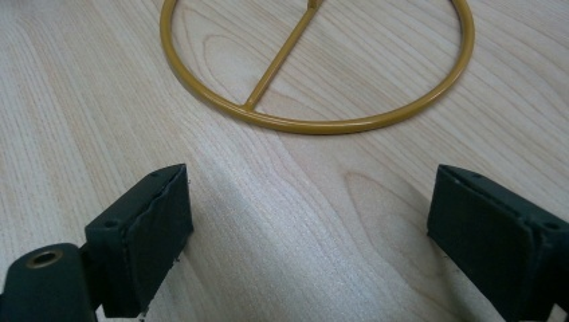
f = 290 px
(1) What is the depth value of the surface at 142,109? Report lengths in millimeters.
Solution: About 127 mm.
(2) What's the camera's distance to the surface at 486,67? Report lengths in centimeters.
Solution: About 13.5 cm.
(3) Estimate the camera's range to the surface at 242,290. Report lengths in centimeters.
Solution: About 9.2 cm.
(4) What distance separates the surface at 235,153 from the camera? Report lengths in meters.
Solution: About 0.116 m.
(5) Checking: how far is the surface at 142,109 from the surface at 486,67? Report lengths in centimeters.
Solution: About 15.8 cm.
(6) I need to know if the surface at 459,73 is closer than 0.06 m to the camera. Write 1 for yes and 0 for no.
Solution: 0
